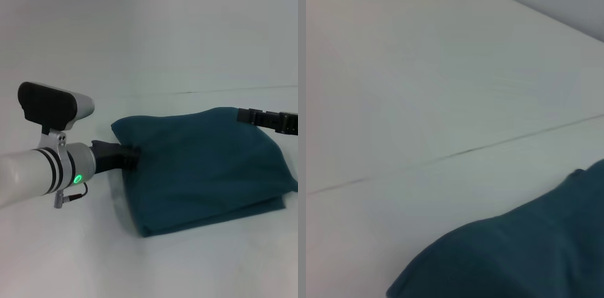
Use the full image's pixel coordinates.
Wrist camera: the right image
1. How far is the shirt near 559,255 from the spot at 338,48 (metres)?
Approximately 0.383 m.
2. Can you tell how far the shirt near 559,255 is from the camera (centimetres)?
I'd estimate 28.9 cm.
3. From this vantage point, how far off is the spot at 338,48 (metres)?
Its depth is about 0.529 m.
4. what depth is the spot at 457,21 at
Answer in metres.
0.722 m or so.
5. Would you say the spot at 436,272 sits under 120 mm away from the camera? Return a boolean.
False
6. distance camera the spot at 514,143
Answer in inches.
Close to 16.4 in.
